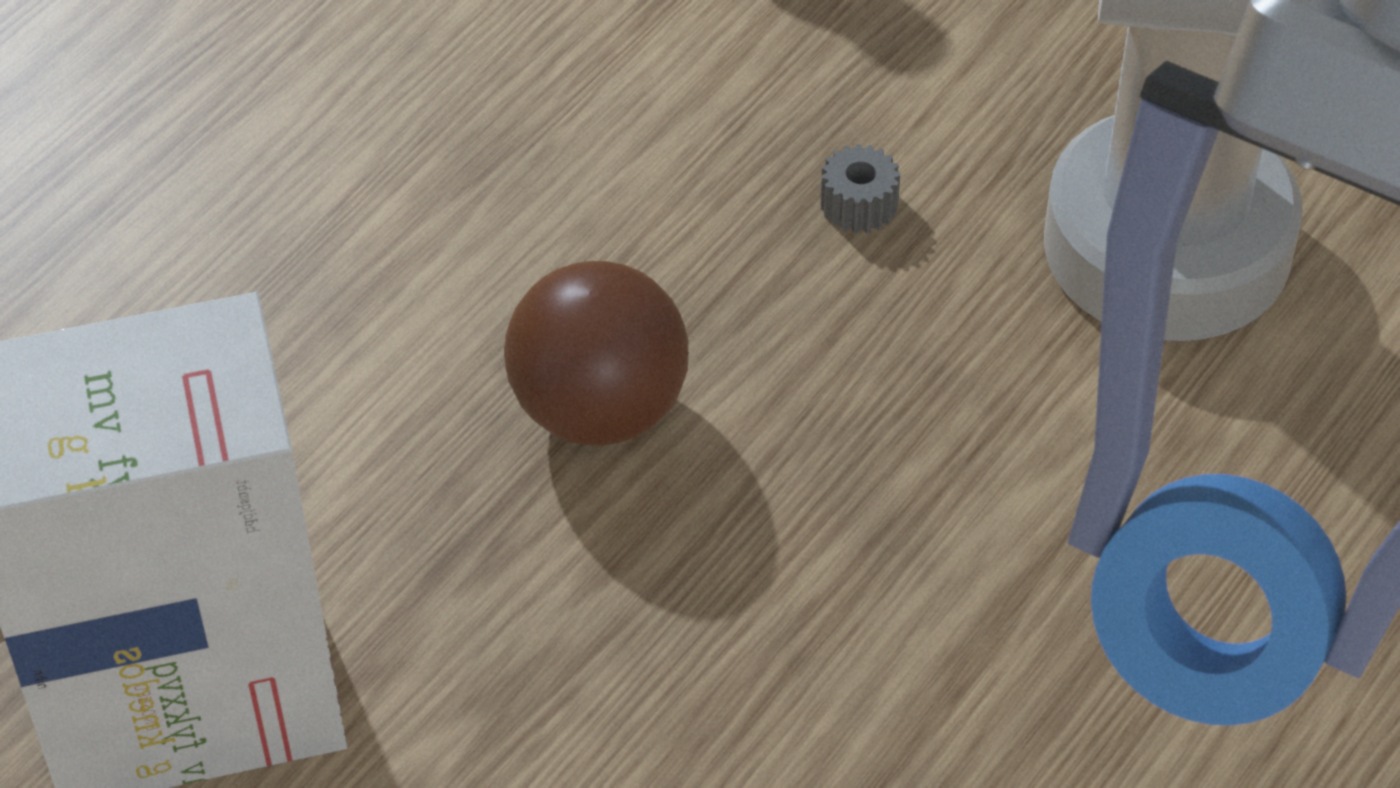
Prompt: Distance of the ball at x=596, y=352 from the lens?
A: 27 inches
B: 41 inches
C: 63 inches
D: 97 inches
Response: B

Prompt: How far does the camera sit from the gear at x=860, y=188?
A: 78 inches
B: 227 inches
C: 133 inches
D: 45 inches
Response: D

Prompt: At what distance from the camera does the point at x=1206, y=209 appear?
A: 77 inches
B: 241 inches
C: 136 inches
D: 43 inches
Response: D

